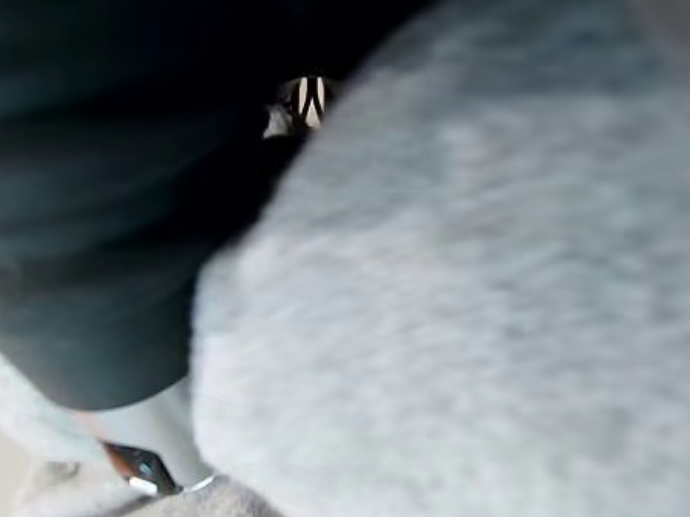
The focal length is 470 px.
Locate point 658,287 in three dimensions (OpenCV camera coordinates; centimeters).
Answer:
(3.1, 0.3, 4.8)

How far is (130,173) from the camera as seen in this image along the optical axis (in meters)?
0.049

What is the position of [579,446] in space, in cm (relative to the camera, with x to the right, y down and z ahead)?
(2.2, 1.8, 4.6)

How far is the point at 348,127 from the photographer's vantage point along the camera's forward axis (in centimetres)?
7.1

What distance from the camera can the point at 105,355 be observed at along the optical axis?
0.220ft

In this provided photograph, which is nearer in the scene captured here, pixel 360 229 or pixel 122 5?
pixel 122 5

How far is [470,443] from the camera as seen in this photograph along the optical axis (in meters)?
0.050

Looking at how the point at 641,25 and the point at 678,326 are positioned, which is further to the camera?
the point at 641,25

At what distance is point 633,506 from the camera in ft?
0.145

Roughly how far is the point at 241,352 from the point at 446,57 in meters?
0.052

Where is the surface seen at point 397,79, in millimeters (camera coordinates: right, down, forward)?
(7, -23, 61)

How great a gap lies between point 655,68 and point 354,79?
39mm

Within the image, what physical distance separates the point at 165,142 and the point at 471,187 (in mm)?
34

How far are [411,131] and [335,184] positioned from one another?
0.048 ft

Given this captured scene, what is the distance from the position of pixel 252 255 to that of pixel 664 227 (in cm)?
5.1

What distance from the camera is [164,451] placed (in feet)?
0.273

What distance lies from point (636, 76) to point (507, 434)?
49 millimetres

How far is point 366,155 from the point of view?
0.076 m

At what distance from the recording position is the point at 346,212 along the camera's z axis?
7.7cm

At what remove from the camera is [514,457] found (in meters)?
0.048

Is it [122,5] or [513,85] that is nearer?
[122,5]
